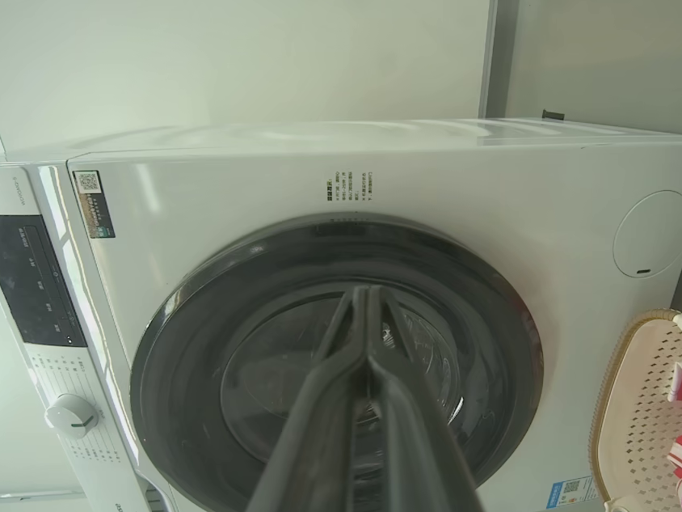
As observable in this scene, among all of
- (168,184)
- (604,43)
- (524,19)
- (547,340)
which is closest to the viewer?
(168,184)

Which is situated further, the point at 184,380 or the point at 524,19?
the point at 524,19

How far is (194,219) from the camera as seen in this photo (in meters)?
0.416

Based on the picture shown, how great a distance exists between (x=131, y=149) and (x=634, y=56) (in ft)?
2.254

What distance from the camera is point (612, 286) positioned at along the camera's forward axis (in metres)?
0.456

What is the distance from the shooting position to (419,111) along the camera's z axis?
3.219 ft

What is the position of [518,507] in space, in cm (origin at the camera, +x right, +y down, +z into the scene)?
(29.1, 41.5, 59.9)

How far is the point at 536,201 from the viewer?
41.9 cm

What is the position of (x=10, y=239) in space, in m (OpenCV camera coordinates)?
(-0.356, -0.017, 0.467)

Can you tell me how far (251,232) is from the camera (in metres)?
0.419

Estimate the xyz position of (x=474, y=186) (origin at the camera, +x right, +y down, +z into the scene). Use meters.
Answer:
(0.139, -0.072, 0.411)

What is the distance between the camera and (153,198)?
40.9 centimetres

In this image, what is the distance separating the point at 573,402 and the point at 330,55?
85.1 centimetres

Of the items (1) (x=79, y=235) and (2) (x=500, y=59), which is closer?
(1) (x=79, y=235)

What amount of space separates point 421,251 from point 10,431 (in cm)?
200.6

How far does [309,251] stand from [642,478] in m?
0.505

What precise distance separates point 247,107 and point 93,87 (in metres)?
0.338

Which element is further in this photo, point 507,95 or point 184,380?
point 507,95

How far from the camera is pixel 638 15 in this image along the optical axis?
1.831 ft

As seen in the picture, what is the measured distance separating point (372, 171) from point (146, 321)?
289 millimetres

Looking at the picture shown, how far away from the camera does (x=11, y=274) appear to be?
1.586 feet

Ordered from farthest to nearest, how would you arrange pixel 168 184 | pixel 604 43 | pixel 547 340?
1. pixel 604 43
2. pixel 547 340
3. pixel 168 184

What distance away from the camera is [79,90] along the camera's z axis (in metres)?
0.979
